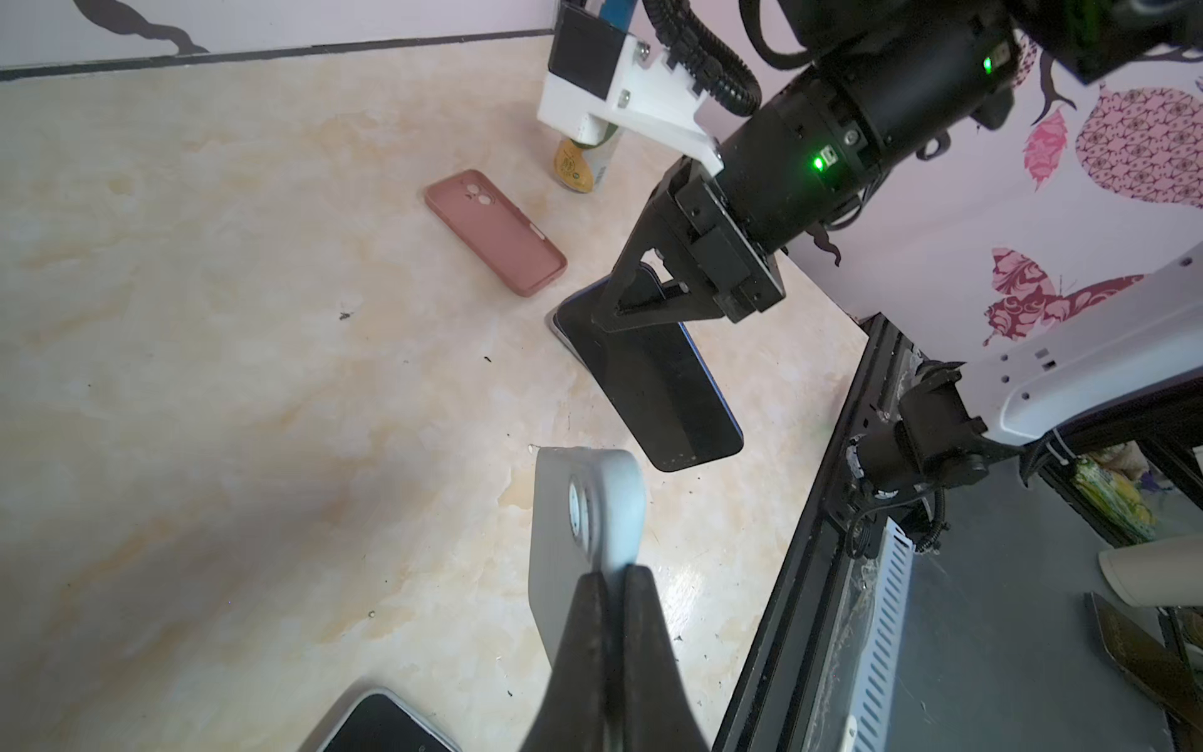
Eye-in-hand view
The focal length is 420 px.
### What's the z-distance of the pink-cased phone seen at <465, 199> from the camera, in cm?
45 centimeters

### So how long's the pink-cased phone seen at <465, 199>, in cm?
16 centimeters

